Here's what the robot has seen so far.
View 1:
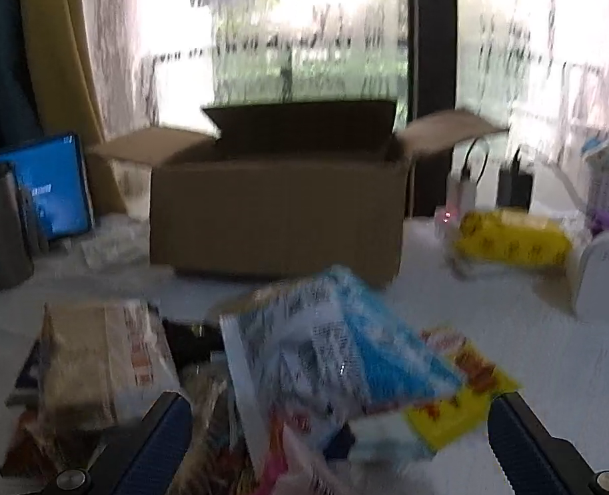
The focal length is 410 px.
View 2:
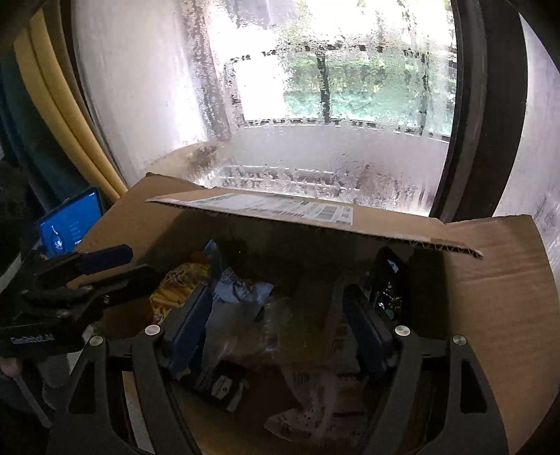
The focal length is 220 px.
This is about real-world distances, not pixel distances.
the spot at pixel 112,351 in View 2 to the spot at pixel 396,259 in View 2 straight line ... 0.260 meters.
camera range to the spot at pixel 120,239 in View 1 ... 0.570 meters.
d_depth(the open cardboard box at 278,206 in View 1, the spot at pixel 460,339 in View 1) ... 0.109 meters.
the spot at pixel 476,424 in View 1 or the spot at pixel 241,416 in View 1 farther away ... The spot at pixel 476,424 in View 1.
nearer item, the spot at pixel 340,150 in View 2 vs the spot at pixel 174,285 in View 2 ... The spot at pixel 174,285 in View 2.
